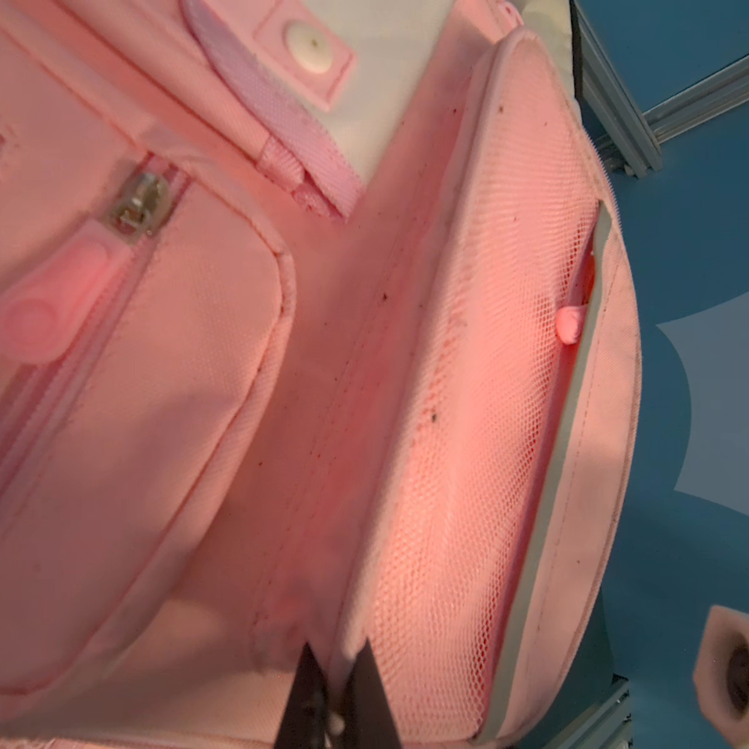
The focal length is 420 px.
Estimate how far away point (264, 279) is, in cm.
9.1
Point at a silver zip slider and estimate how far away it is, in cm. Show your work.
Position in the image: (138, 214)
Edge pixels: (120, 237), (163, 177)
Size in pixels = √((163 − 120)² + (237 − 177)²) = 74 px
True size ≈ 1.4 cm
Depth = focal length × true size / size in pixels = 420 × 1.4 / 74 = 7.9 cm
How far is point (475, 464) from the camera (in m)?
0.123
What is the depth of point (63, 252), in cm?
7.4
